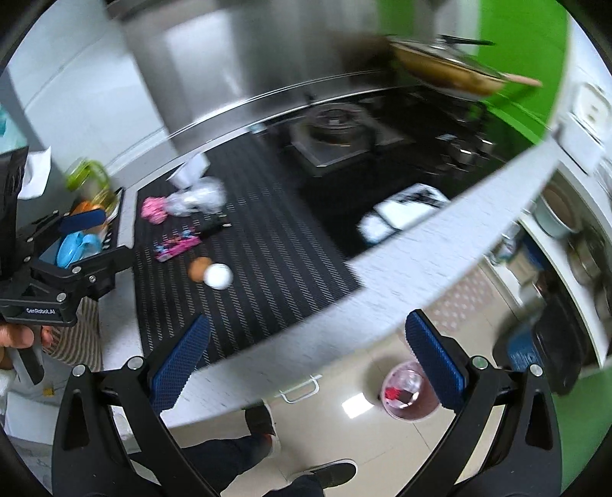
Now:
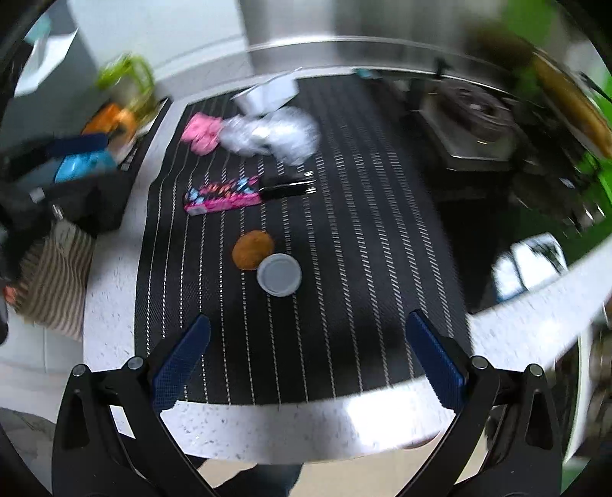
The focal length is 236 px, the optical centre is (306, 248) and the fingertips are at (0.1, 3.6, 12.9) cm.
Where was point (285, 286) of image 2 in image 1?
[224, 282]
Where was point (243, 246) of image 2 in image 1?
[194, 267]
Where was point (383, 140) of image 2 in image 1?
[269, 176]
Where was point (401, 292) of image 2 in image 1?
[295, 267]
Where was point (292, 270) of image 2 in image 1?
[225, 272]
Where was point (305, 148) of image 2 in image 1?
[219, 200]
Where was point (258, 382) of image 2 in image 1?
[224, 346]
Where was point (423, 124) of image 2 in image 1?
[295, 153]
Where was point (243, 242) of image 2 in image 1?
[193, 265]
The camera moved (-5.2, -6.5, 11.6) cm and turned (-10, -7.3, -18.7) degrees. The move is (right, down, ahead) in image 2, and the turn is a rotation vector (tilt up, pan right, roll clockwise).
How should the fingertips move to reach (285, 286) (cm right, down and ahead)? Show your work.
Match in image 1: (224, 282)
Lens distortion: small
With the camera's turn undone = (224, 282) rotated by (10, 7.3, 18.7) degrees = (256, 219)
Shift in y = 219 - 286 = -67 px
Pixels from centre = 219 - 248 = -29 px
Depth = (focal length × move down - pixels from centre × move ahead) / shift = (236 × (-6.5) - (-29) × 11.6) / (-67) = (-1534 - (-336.4)) / (-67) = -1197.6 / (-67) = 17.9 cm
Right of the camera = (x - centre x) × depth / focal length = (285 - 306) × 17.9 / 236 = -1.6 cm
Down from the camera = (y - centre y) × depth / focal length = (286 - 248) × 17.9 / 236 = 2.9 cm
From the fingertips = (right, down, depth) - fingertips = (-1.6, 2.9, 17.9) - (0.1, 3.6, 12.9) = (-1.7, -0.7, 5.0) cm
Would closing now pinch that exact spot? no
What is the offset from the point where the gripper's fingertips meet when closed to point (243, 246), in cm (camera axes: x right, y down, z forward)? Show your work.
Match in image 1: (194, 267)
Lens distortion: small
With the camera's turn undone = (194, 267) rotated by (10, 7.3, 18.7) degrees = (234, 196)
Shift in y = 196 - 246 = -50 px
Pixels from centre = 196 - 248 = -52 px
Depth = (focal length × move down - pixels from centre × move ahead) / shift = (236 × (-6.5) - (-52) × 11.6) / (-50) = (-1534 - (-603.2)) / (-50) = -930.8 / (-50) = 18.6 cm
Right of the camera = (x - centre x) × depth / focal length = (243 - 306) × 18.6 / 236 = -5.0 cm
Down from the camera = (y - centre y) × depth / focal length = (246 - 248) × 18.6 / 236 = -0.2 cm
From the fingertips = (right, down, depth) - fingertips = (-5.0, -0.2, 18.6) - (0.1, 3.6, 12.9) = (-5.1, -3.8, 5.7) cm
Would closing now pinch that exact spot? no
